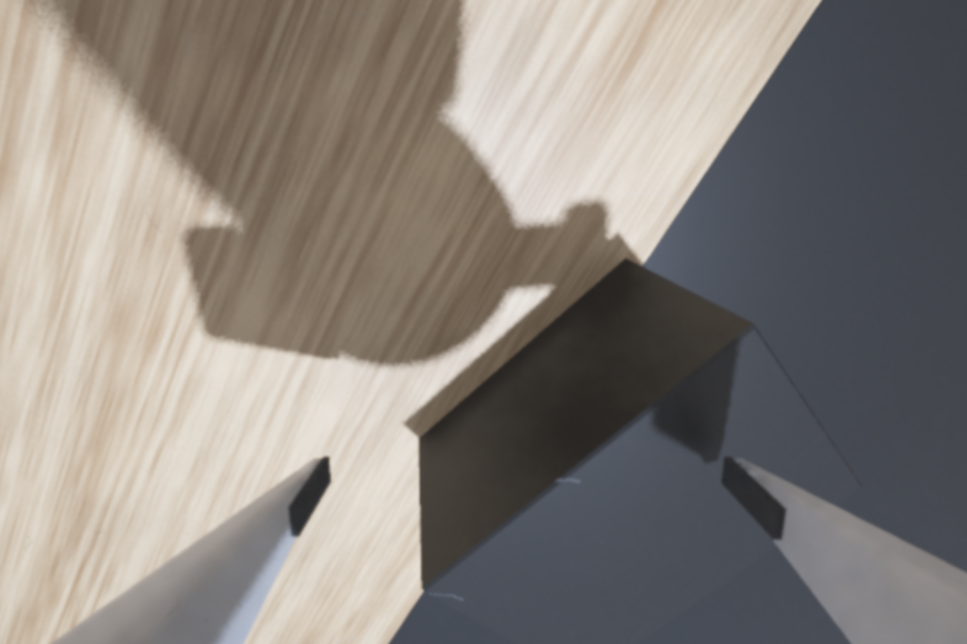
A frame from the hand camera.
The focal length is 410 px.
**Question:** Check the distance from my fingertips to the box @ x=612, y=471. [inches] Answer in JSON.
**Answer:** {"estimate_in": 0.9}

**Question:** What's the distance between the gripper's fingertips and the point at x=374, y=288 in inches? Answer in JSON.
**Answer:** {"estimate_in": 3.1}

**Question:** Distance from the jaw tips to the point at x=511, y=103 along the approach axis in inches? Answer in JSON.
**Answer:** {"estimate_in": 1.7}

